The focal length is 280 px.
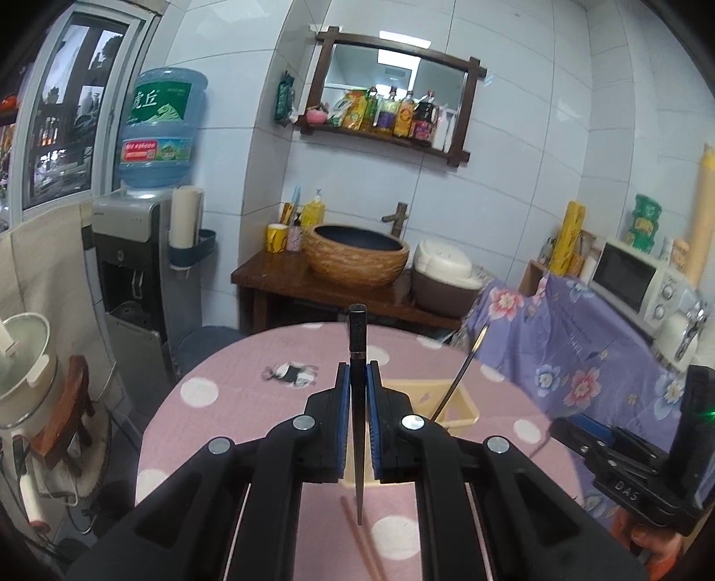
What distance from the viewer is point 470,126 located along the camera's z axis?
99.9 centimetres

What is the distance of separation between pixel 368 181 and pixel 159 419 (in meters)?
1.157

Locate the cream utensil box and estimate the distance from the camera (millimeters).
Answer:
(459, 413), 310 millimeters

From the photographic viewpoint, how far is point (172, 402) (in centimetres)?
36.4

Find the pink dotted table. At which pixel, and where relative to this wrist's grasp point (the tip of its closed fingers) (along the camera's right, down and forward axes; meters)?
(215, 430), offset (-0.221, 0.167, 0.219)

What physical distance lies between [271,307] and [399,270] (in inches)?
18.79

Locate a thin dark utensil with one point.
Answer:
[459,375]

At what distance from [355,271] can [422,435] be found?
81.9 cm

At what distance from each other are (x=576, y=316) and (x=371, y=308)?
0.833 metres

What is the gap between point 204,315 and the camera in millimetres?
1014

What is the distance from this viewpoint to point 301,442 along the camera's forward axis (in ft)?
0.223

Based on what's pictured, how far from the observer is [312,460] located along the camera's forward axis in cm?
6.4

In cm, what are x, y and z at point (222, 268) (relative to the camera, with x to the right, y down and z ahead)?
(-49.9, -11.6, 92.1)

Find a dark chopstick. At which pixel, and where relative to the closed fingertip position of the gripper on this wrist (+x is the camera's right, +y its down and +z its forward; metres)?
[357, 356], offset (0.000, -0.011, -0.019)

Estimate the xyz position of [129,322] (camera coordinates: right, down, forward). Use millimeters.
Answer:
(-795, 80, 707)

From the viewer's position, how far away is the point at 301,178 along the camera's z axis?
3.783ft

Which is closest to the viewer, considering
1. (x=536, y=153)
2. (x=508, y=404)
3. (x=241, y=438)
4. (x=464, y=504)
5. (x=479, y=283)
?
(x=464, y=504)

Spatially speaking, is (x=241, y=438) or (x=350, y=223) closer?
(x=241, y=438)

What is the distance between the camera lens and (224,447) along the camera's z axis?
0.059 m

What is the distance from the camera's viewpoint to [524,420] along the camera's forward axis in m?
0.482
